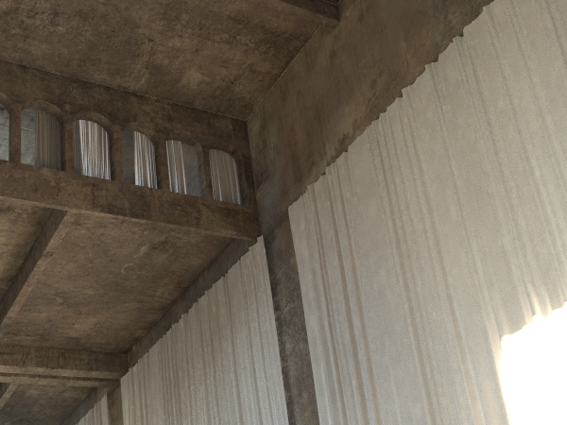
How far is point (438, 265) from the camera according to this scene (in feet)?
35.8

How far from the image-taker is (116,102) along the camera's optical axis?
15.8 m

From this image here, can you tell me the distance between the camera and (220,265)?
17291mm

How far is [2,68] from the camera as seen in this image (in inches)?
588

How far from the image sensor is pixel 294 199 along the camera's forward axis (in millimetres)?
15020

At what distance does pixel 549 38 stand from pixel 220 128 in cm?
816

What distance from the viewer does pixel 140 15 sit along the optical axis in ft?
47.6

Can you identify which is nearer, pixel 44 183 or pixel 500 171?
pixel 500 171

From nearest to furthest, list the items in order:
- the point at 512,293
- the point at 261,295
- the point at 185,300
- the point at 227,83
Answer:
1. the point at 512,293
2. the point at 261,295
3. the point at 227,83
4. the point at 185,300

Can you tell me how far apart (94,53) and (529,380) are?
9.70 m

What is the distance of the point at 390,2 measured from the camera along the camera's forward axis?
1335 centimetres

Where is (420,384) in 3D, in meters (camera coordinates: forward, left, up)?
(10.79, -1.81, -2.29)

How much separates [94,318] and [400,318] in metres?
9.93

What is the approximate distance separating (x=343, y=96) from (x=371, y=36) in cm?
109

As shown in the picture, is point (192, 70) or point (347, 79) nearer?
point (347, 79)

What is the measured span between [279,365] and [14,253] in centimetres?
583

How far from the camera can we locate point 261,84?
53.7 feet

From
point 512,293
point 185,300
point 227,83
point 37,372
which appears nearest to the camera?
point 512,293

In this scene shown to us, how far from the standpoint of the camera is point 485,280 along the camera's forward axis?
33.1 feet

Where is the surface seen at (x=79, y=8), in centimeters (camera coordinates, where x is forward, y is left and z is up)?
(1423, 331, 331)

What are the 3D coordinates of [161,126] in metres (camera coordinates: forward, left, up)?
(16.07, 2.29, 1.60)

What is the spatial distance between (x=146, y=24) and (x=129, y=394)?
957 cm

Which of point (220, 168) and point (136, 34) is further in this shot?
point (220, 168)
